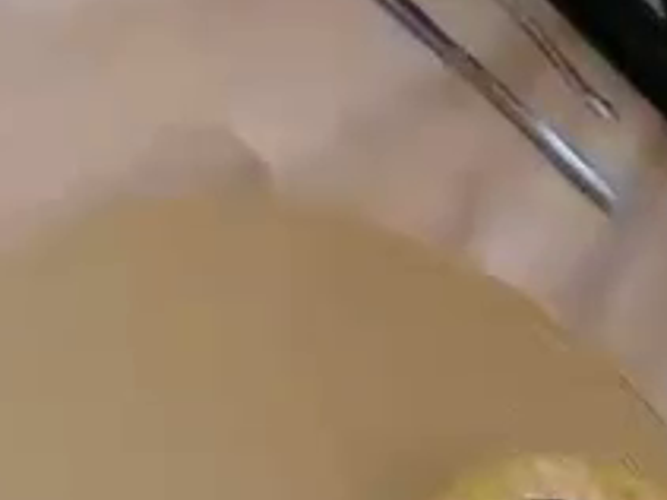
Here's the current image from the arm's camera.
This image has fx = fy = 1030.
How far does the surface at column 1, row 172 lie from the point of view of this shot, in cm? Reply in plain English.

In camera coordinates, the surface at column 1, row 172 has a depth of 32.7 cm.

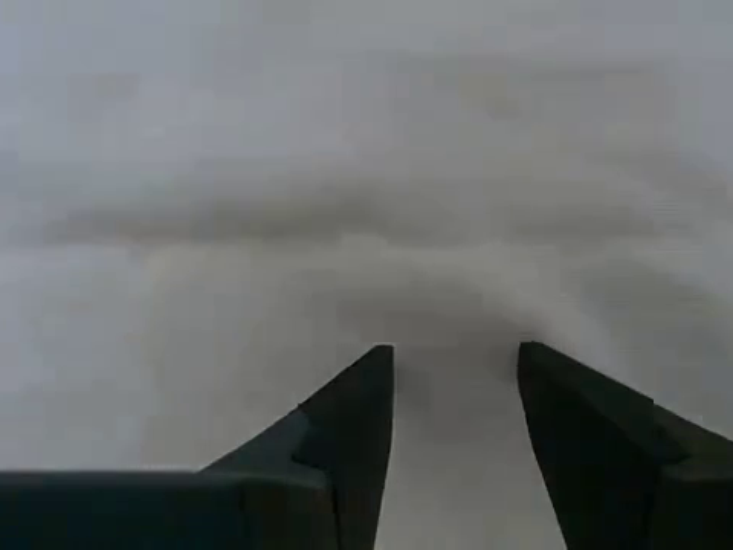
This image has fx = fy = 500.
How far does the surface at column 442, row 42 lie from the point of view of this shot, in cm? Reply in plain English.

In camera coordinates, the surface at column 442, row 42 has a depth of 11.2 cm.

